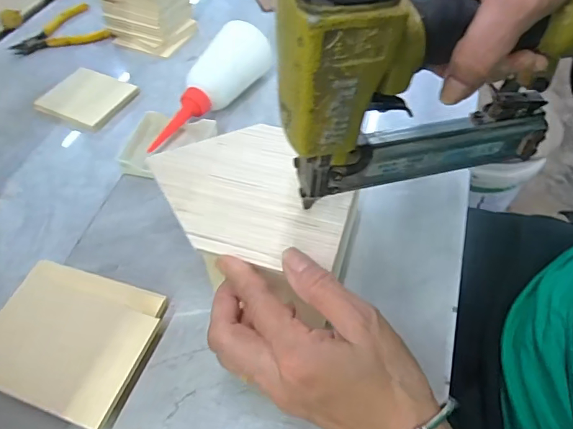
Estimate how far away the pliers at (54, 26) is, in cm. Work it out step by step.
Opposite edges: (10, 48), (109, 29)
True size across the view: about 13.1 cm
Apparent size = sqrt((109 - 10)^2 + (48 - 29)^2) = 101 px
Focal length: about 440 px
Distance = focal length * true size / apparent size = 440 * 13.1 / 101 = 57.1 cm
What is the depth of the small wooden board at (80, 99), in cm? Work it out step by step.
Opposite edges: (34, 105), (138, 89)
True size across the view: about 11.8 cm
Apparent size = sqrt((138 - 34)^2 + (105 - 89)^2) = 105 px
Distance = focal length * true size / apparent size = 440 * 11.8 / 105 = 49.4 cm
